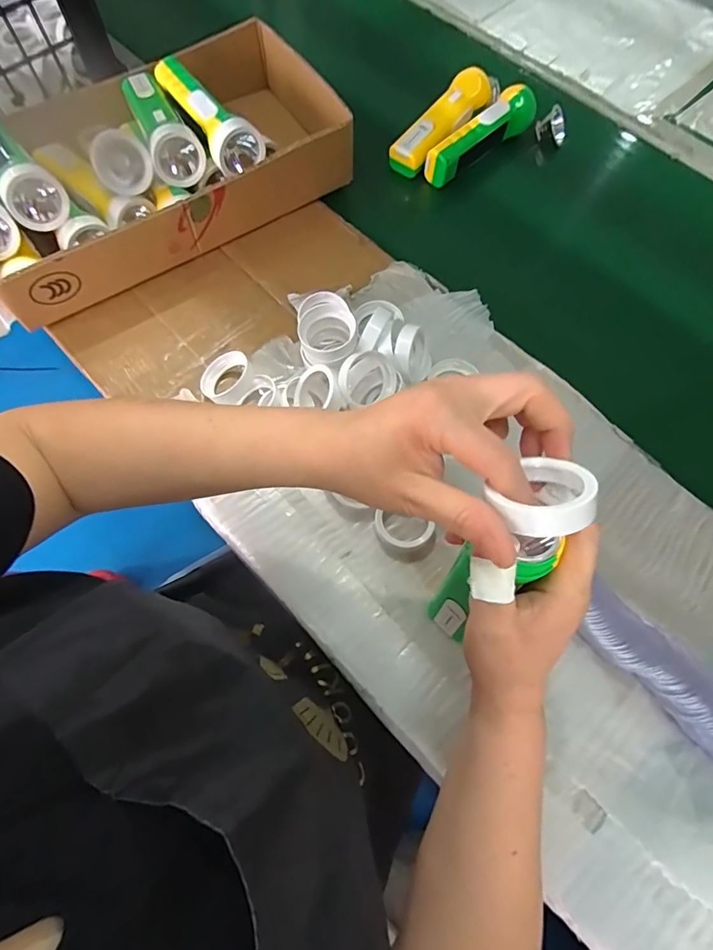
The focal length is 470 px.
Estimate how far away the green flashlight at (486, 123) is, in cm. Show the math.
Opposite edges: (427, 182), (534, 94)
Actual size ≈ 17.4 cm
Size in pixels = √((534 − 427)² + (182 − 94)²) = 139 px
Depth = focal length × actual size ÷ size in pixels = 470 × 17.4 ÷ 139 = 58.8 cm
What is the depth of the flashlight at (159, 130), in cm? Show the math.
Opposite edges: (142, 71), (191, 188)
Actual size ≈ 13.6 cm
Size in pixels = √((191 − 142)² + (188 − 71)²) = 127 px
Depth = focal length × actual size ÷ size in pixels = 470 × 13.6 ÷ 127 = 50.3 cm
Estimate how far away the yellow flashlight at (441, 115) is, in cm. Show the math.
Opposite edges: (392, 168), (487, 75)
Actual size ≈ 17.1 cm
Size in pixels = √((487 − 392)² + (168 − 75)²) = 133 px
Depth = focal length × actual size ÷ size in pixels = 470 × 17.1 ÷ 133 = 60.4 cm
